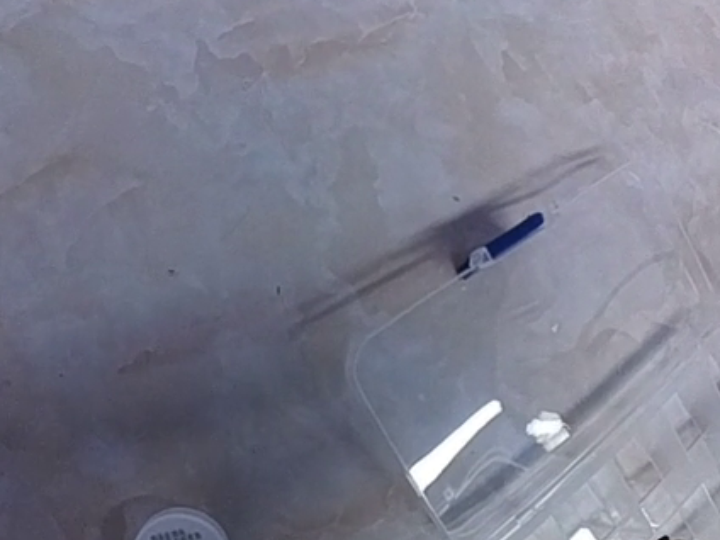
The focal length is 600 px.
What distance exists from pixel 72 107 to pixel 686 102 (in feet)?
0.797

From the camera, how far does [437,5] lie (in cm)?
21.0

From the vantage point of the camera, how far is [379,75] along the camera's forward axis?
19.6cm

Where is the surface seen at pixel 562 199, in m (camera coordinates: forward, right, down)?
(0.200, 0.070, -0.025)

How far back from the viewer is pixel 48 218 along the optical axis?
0.518ft

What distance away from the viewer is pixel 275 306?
0.167m

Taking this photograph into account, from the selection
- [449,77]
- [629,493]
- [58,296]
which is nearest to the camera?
[58,296]

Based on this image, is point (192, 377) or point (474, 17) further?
point (474, 17)

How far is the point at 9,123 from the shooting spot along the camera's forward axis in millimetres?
162

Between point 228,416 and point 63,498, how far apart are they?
0.052m

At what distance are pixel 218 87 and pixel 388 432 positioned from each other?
0.117 m

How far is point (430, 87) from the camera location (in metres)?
0.199

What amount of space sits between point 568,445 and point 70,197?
0.554 feet

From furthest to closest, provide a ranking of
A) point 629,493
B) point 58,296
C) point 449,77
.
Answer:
point 449,77 > point 629,493 > point 58,296

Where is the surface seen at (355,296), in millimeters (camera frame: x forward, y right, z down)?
(173, -1, 8)

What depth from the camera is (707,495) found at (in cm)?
18.3

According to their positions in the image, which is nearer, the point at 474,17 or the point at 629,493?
the point at 629,493

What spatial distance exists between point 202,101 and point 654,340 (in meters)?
0.172

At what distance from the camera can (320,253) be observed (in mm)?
174

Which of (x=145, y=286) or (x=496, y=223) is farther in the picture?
(x=496, y=223)

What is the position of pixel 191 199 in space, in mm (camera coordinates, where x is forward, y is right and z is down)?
(169, -49, -21)

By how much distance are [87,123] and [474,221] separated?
12.5 centimetres

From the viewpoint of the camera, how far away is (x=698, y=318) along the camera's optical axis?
0.662 ft
